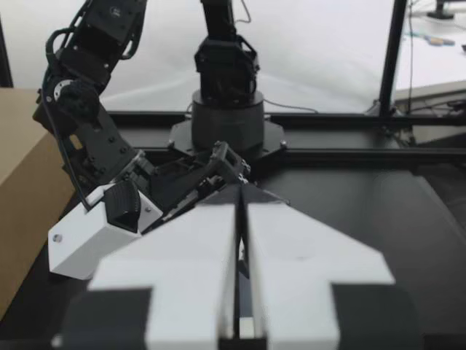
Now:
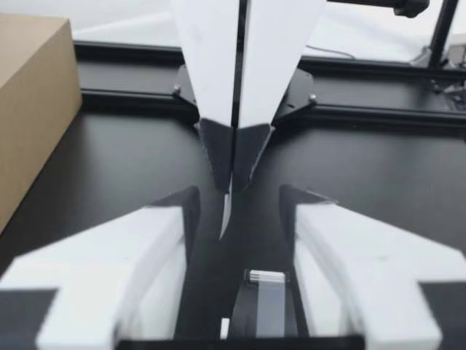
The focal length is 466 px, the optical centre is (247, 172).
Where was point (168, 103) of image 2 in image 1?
[165, 154]
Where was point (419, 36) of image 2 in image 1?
[369, 92]
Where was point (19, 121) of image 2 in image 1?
[49, 169]
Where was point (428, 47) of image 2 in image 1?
[377, 100]
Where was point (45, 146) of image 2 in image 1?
[66, 192]
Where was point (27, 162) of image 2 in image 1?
[54, 204]
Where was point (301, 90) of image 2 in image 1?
[274, 139]
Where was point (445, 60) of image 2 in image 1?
[393, 109]
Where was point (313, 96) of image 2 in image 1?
[284, 142]
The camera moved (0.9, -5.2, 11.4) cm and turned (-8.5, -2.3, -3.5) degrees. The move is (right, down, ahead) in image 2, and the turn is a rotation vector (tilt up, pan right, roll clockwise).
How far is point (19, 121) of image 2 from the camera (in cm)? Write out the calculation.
Match in image 1: (49, 169)
Lens distortion: small
Corrected for the turn = (49, 169) rotated by (8.5, 2.3, 3.5) degrees = (71, 88)
Disparity in x = 71 - 19 = 52 px
Pixels from centre = 71 - 247 = -176 px
Depth = (focal length * move right - pixels from centre * move ahead) / disparity = (466 * 0.9 - (-176) * 11.4) / 52 = (419.4 - (-2006.4)) / 52 = 2425.8 / 52 = 46.7 cm
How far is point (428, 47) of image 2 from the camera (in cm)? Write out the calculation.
Match in image 1: (377, 100)
Lens distortion: small
Corrected for the turn = (377, 100) rotated by (8.5, 2.3, 3.5) degrees = (409, 35)
Disparity in x = 409 - 428 = -19 px
Pixels from centre = 409 - 247 = 162 px
Depth = (focal length * move right - pixels from centre * move ahead) / disparity = (466 * 0.9 - 162 * 11.4) / (-19) = (419.4 - 1846.8) / (-19) = -1427.4 / (-19) = 75.1 cm
